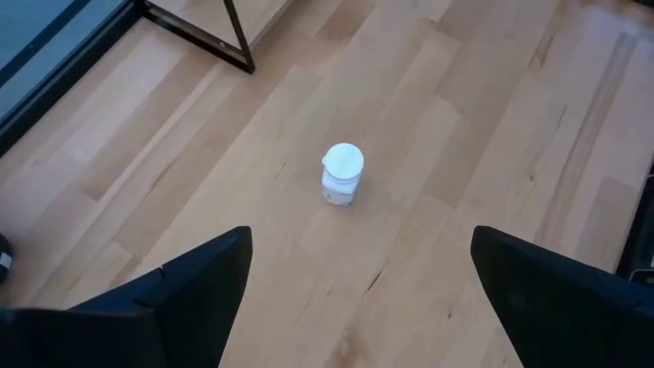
(1) Which object has the greater depth, the point at (512, 211) or the white bottle at (342, 175)? Reply in plain English.
Solution: I think the point at (512, 211).
(2) Along the viewing direction, how far away is the point at (543, 38)? Reply in plain English.
Solution: The depth is 0.476 m.
(3) How far away does the point at (607, 130) sit from the point where this was shot? Reply in plain English.
Solution: Somewhere near 0.431 m.
(4) What's the distance to the point at (73, 212) from the camera position? Reply in plain English.
Solution: It's about 0.400 m away.
(5) Find the depth of the point at (143, 181). Reply in plain English.
Solution: It's 0.412 m away.
